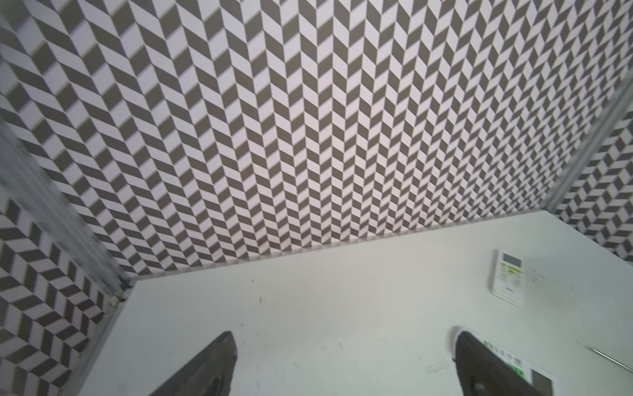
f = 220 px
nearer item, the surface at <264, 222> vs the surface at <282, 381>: surface at <282, 381>
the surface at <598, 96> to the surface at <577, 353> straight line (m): 0.56
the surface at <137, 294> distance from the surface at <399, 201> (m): 0.60
